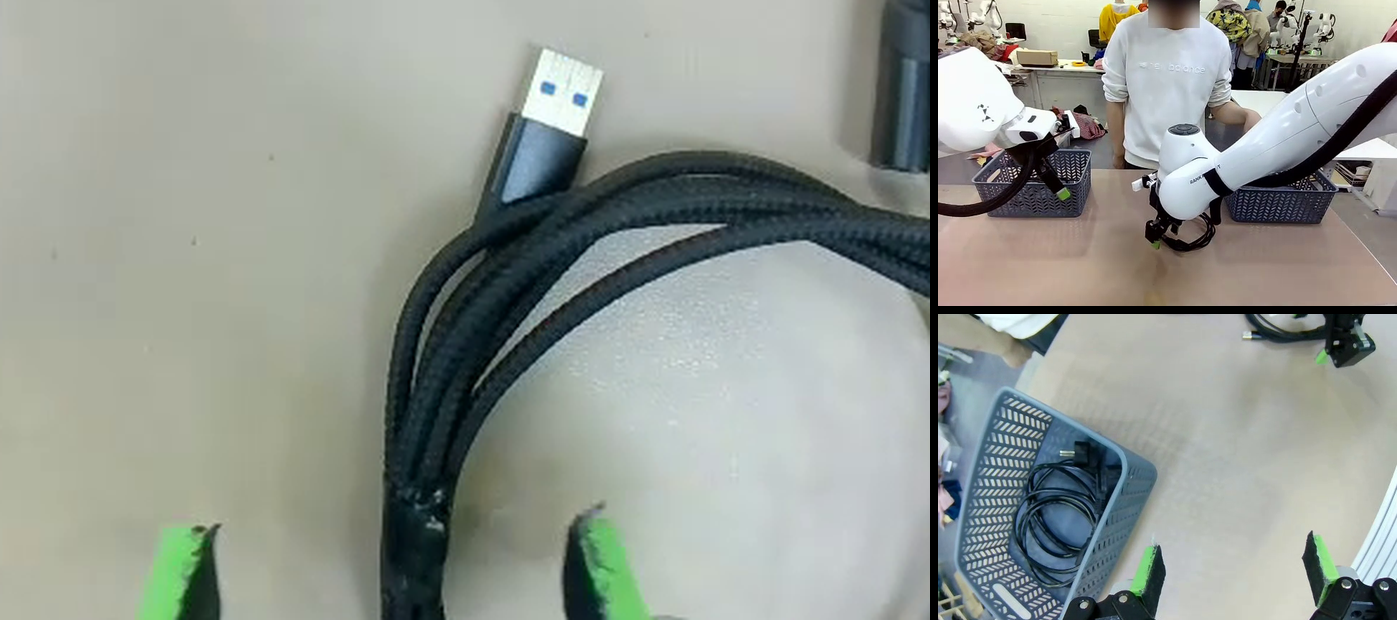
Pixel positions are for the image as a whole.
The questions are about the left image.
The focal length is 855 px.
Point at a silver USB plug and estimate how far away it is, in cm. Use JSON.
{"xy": [563, 106], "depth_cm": 14.1}
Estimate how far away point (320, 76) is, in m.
0.143
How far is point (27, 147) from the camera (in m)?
0.145
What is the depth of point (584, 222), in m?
0.132
